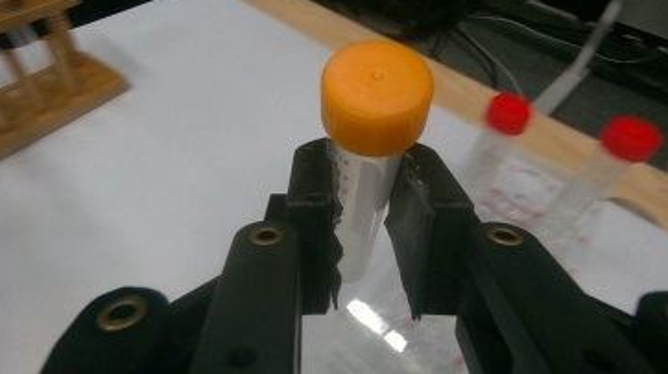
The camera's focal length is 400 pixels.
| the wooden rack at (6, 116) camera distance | 12.8 in |
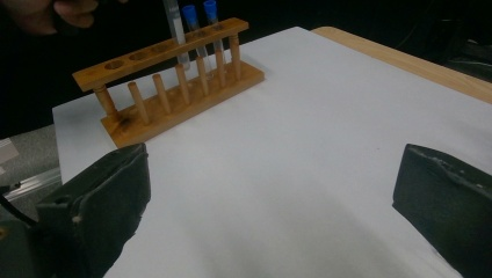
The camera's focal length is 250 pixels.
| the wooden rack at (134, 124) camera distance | 12.9 in |
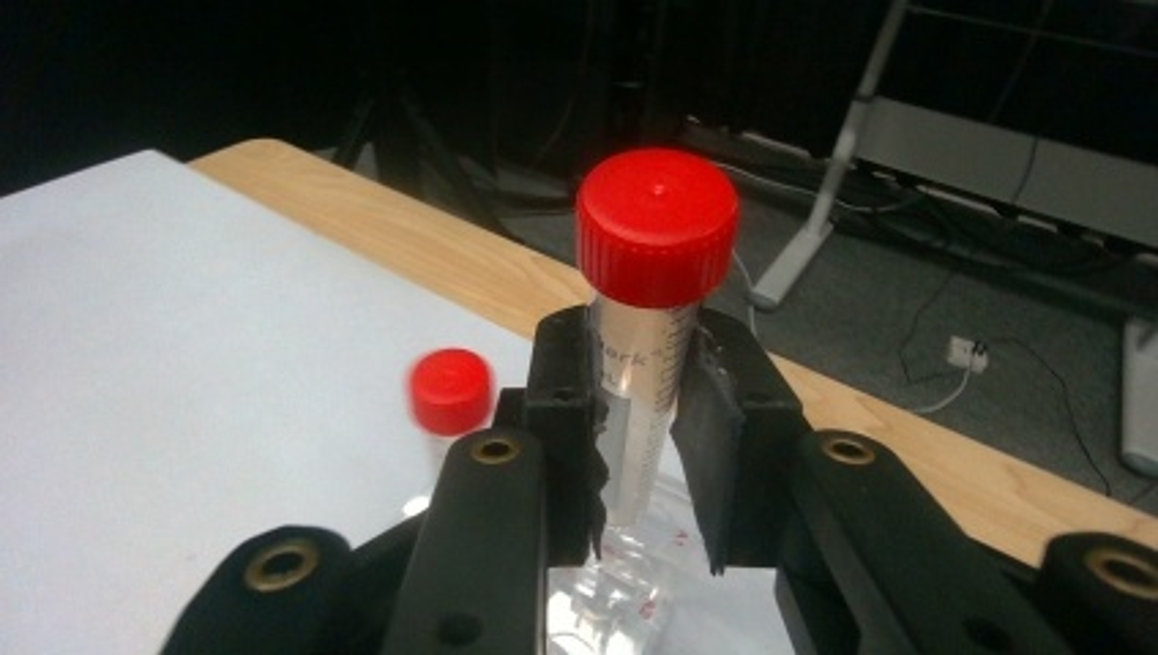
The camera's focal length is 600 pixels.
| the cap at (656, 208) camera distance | 2.4 in |
